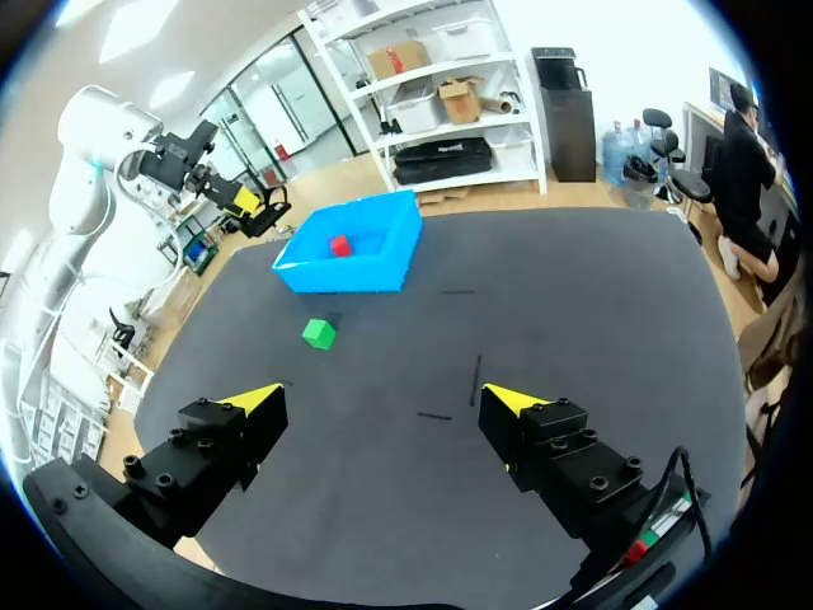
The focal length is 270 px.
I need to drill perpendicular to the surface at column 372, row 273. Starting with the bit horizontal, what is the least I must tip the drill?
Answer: Roughly 3 degrees
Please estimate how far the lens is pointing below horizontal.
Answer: Roughly 46 degrees
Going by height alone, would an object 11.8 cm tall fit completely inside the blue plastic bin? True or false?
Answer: False
